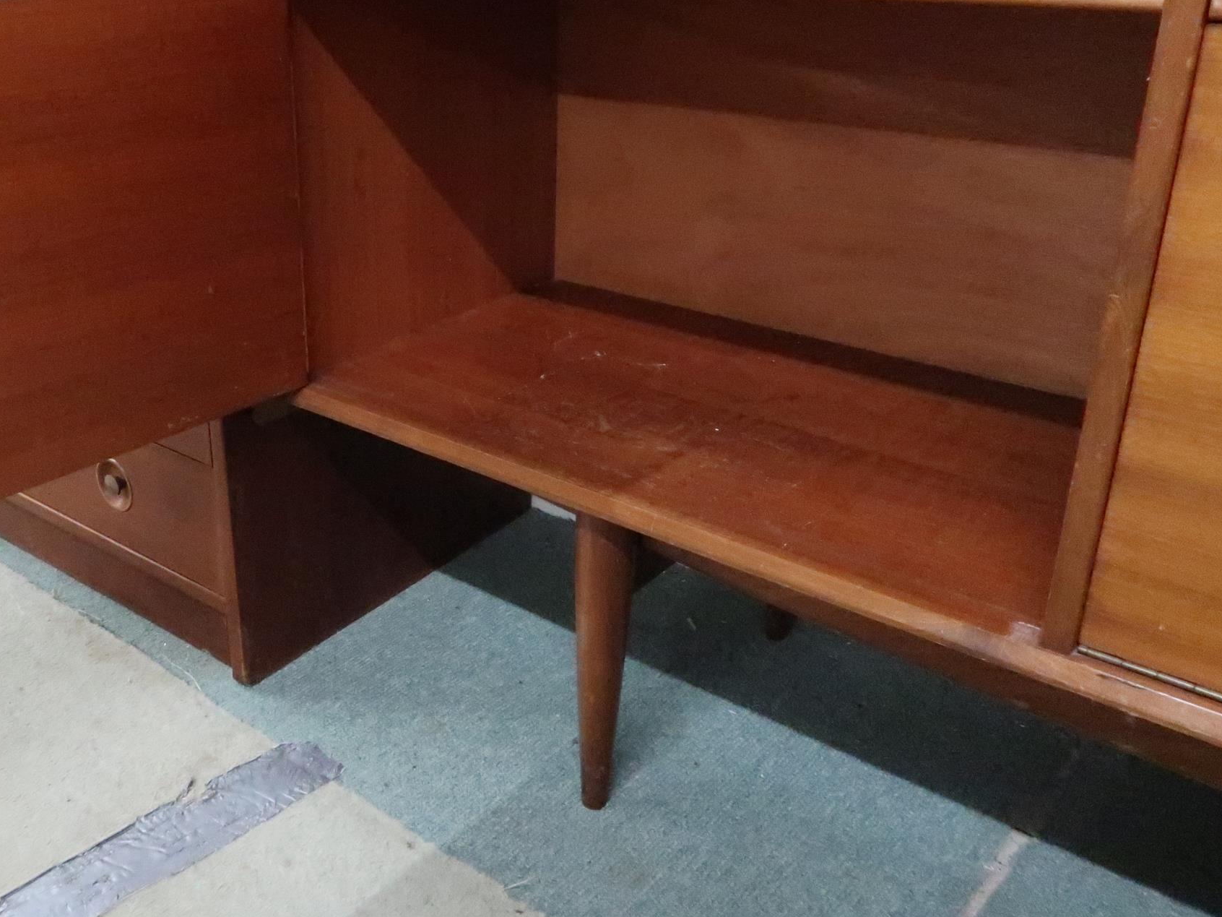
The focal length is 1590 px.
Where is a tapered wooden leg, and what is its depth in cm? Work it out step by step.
Pixel: (601, 642)
Edges: (594, 805), (605, 519)
Size in the image = √((605 − 594)² + (805 − 519)²) = 286 px
True size ≈ 17.5 cm
Distance = focal length × true size / size in the image = 1590 × 17.5 / 286 = 97.3 cm
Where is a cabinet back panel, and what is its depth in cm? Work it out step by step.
Pixel: (854, 170)
Edges: (562, 126), (1119, 207)
Size in the image = √((1119 − 562)² + (207 − 126)²) = 563 px
True size ≈ 38.1 cm
Distance = focal length × true size / size in the image = 1590 × 38.1 / 563 = 107.6 cm
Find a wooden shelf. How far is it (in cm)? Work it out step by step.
Pixel: (740, 444)
Edges: (323, 373), (1060, 519)
Size in the image = √((1060 − 323)² + (519 − 373)²) = 751 px
True size ≈ 45.8 cm
Distance = focal length × true size / size in the image = 1590 × 45.8 / 751 = 97.0 cm
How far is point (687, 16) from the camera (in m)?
1.125
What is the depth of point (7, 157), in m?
0.816
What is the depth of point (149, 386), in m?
0.923
